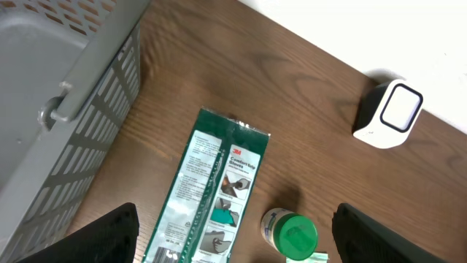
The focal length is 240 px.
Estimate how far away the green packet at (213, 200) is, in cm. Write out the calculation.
True size: about 13.6 cm
Edges: (171, 184), (244, 212)
Size in the image = sqrt((244 - 171)^2 + (212 - 184)^2) = 78 px
Depth = focal length * true size / size in the image = 240 * 13.6 / 78 = 41.8 cm
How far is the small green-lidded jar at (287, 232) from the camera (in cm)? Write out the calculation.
True size: about 9.7 cm
Edges: (262, 220), (316, 247)
Size in the image = sqrt((316 - 262)^2 + (247 - 220)^2) = 60 px
Depth = focal length * true size / size in the image = 240 * 9.7 / 60 = 38.8 cm
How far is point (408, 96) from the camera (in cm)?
45.8
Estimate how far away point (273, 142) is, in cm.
46.3
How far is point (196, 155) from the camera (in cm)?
41.3
